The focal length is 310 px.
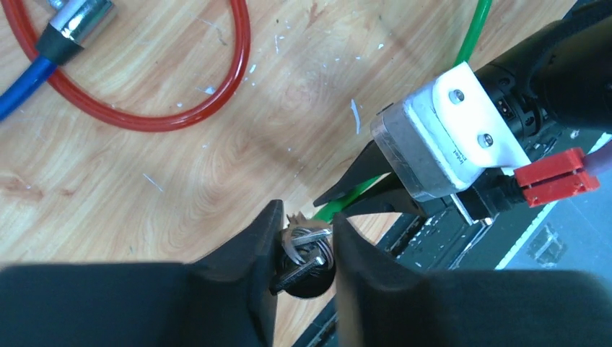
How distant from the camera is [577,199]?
1.299ft

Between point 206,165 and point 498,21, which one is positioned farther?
point 498,21

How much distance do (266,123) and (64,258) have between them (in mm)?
207

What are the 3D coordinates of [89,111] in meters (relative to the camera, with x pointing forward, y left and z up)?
(0.242, 0.175, 0.051)

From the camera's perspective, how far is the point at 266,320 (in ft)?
0.370

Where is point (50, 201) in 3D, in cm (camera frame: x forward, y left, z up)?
(25.2, 21.3, -2.0)

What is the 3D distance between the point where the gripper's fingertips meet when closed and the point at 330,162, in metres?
0.163

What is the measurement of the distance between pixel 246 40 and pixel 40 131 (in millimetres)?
179

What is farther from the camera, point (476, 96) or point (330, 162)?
point (330, 162)

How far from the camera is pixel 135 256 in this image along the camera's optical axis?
0.903 feet

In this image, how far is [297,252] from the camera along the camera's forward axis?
11.5 centimetres

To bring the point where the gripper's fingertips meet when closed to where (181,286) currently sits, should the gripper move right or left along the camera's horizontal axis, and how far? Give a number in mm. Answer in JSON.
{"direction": "left", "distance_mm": 17}

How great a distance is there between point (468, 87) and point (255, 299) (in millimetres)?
132

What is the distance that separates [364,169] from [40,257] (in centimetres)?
27.6

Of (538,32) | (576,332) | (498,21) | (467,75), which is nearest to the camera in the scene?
(576,332)

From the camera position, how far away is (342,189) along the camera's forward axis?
0.236 metres

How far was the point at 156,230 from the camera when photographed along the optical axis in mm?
277

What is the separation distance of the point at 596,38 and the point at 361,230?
23.6cm

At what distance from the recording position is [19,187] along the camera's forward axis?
0.245 metres

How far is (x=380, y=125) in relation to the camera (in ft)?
0.534

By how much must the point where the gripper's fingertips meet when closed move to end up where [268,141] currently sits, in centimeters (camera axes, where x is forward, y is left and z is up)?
(13.9, 3.9, 5.1)

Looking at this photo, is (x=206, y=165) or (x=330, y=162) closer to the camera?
(x=206, y=165)

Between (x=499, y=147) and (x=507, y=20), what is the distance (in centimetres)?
26.6

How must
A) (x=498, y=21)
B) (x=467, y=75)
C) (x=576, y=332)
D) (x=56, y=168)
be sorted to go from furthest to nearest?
(x=498, y=21) > (x=56, y=168) > (x=467, y=75) > (x=576, y=332)

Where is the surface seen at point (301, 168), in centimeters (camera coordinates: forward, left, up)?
(30.1, 1.0, 0.8)

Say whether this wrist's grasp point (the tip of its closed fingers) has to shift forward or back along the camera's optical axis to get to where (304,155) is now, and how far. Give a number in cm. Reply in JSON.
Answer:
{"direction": "forward", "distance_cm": 15.1}

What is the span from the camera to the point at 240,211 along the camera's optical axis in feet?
0.961
